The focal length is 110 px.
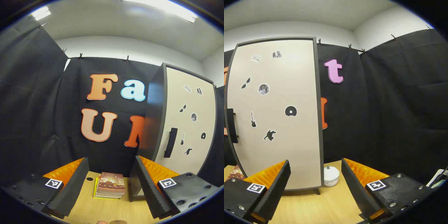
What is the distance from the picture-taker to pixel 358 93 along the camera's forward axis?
4.038ft

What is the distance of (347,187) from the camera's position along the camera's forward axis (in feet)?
1.839

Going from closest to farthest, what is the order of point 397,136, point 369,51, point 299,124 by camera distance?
1. point 299,124
2. point 397,136
3. point 369,51

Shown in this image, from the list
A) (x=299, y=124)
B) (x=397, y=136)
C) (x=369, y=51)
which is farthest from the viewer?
(x=369, y=51)

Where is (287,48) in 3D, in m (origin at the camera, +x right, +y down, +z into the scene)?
(-0.188, -0.311, 0.341)

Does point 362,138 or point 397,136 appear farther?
point 362,138

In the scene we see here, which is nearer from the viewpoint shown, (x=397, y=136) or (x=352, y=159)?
(x=397, y=136)

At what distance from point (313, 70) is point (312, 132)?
0.286 meters

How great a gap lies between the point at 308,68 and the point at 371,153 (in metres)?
1.273

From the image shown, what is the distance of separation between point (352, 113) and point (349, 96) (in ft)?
0.725

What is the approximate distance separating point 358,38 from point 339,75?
1341 millimetres

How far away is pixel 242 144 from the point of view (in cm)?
27.7

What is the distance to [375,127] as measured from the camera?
120.2 cm

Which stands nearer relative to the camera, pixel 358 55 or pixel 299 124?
pixel 299 124

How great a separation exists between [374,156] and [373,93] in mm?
868

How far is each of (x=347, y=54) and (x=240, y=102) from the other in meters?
1.318

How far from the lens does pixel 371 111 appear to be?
1262mm

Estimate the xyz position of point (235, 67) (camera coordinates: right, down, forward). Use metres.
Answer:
(-0.389, -0.213, 0.246)

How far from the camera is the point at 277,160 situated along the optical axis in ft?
1.124

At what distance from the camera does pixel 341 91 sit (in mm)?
1135

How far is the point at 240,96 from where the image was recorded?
0.272m

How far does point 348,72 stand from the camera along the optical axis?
118.3 cm

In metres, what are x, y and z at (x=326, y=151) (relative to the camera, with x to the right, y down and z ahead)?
(-0.091, 0.481, 1.084)
